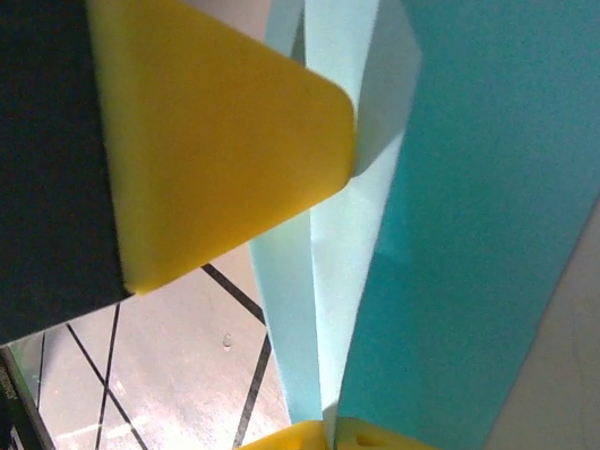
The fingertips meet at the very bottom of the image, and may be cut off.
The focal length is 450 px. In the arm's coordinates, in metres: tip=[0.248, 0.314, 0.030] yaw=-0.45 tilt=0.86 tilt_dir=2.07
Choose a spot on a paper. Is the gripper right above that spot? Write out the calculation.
Paper: at (488, 204)
Going straight down, the gripper lands at: (381, 419)
Error right in the image ≈ 0.027 m
Error up in the image ≈ 0.047 m
Image right, in the arm's axes = (cos(yaw), sin(yaw)) = (cos(-0.45), sin(-0.45)) = (0.900, -0.435)
Image up, in the arm's axes = (-sin(yaw), cos(yaw)) = (0.435, 0.900)
Move = error right × image right + error up × image up = 0.027 × (0.900, -0.435) + 0.047 × (0.435, 0.900) = (0.045, 0.031) m
Goal = tip + move = (0.248, 0.314) + (0.045, 0.031) = (0.293, 0.345) m
Distance to move = √(0.045² + 0.031²) = 0.055 m
Lined up (within 0.02 m)? 0.055 ≥ 0.02, so no
